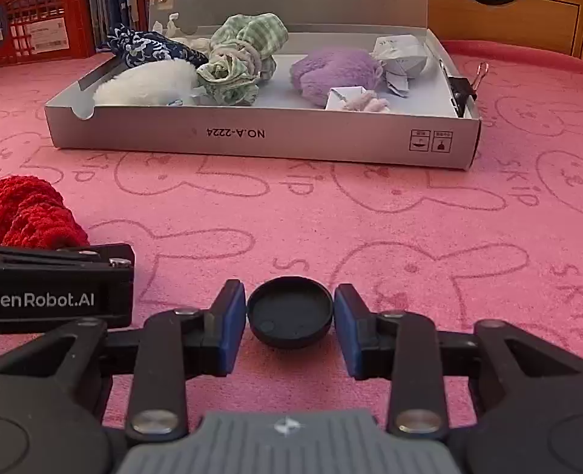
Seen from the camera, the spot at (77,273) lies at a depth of 123 mm.
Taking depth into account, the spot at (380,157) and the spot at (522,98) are 200 mm apart.
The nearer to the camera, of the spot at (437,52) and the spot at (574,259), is the spot at (574,259).
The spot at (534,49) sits 433 mm from the camera.
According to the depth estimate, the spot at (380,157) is 269 mm from the camera.
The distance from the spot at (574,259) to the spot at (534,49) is 348 mm.
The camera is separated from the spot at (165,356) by 79 mm.
